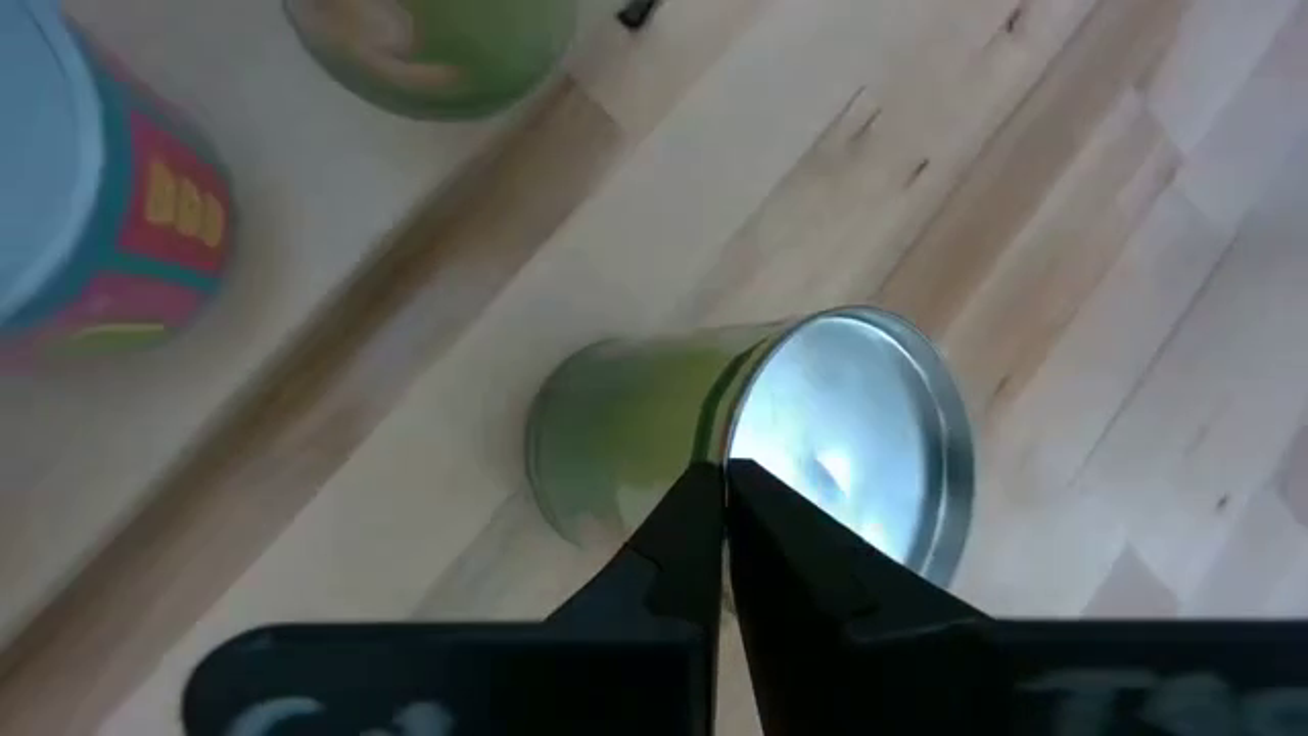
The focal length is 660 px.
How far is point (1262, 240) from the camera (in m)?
0.30
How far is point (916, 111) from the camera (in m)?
0.24
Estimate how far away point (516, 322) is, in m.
0.20
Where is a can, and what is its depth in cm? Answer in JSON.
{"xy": [814, 395], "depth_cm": 12.6}
